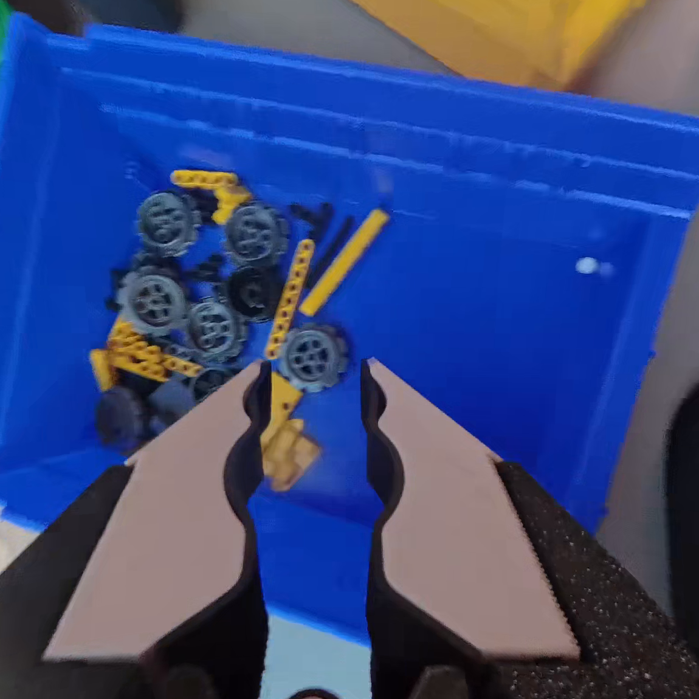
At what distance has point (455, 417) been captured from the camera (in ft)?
0.911

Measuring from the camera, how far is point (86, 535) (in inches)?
2.90

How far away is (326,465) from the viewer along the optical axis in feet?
0.929

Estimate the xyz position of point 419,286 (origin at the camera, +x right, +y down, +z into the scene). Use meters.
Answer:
(0.038, -0.032, 0.287)

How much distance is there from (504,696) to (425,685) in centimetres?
1.0

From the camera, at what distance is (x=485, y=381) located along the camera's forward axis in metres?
0.277

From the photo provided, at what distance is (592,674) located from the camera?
5.7cm

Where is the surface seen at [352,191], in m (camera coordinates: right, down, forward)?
(0.000, -0.081, 0.280)

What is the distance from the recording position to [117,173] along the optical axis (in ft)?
0.938

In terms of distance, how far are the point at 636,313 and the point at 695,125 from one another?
0.074 meters

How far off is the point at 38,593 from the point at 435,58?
0.317m

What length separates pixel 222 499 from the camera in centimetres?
8.2

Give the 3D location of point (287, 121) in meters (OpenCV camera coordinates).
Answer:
(-0.029, -0.098, 0.234)

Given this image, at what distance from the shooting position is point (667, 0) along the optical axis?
0.289 metres

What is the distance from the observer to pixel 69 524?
0.247ft
